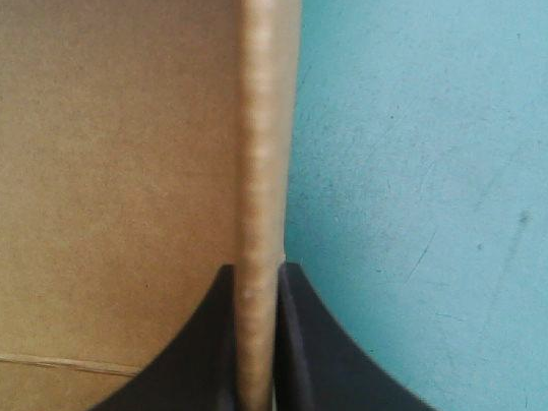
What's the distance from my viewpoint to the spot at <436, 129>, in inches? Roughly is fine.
15 in
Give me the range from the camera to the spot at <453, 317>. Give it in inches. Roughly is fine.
14 in
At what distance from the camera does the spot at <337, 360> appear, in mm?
82 mm
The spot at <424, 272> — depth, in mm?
373 mm
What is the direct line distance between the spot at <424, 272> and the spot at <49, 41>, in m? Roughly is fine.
0.30 m
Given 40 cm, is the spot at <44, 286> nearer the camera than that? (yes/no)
yes
